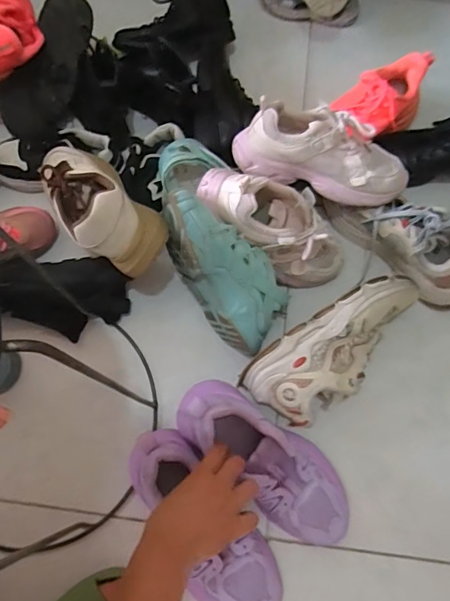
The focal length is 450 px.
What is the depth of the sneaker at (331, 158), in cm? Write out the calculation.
Opposite edges: (239, 132), (407, 185)
Actual size across the view ≈ 24.3 cm
Apparent size = √((407 − 239)² + (185 − 132)²) = 176 px
Distance from the camera = focal length × actual size / apparent size = 450 × 24.3 / 176 = 62.1 cm
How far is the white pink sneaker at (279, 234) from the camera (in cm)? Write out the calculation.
Opposite edges: (225, 166), (332, 280)
Actual size across the view ≈ 20.7 cm
Apparent size = √((332 − 225)² + (280 − 166)²) = 156 px
Distance from the camera = focal length × actual size / apparent size = 450 × 20.7 / 156 = 59.7 cm
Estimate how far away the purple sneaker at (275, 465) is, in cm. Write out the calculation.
Opposite edges: (192, 386), (345, 534)
Actual size across the view ≈ 26.1 cm
Apparent size = √((345 − 192)² + (534 − 386)²) = 213 px
Distance from the camera = focal length × actual size / apparent size = 450 × 26.1 / 213 = 55.1 cm
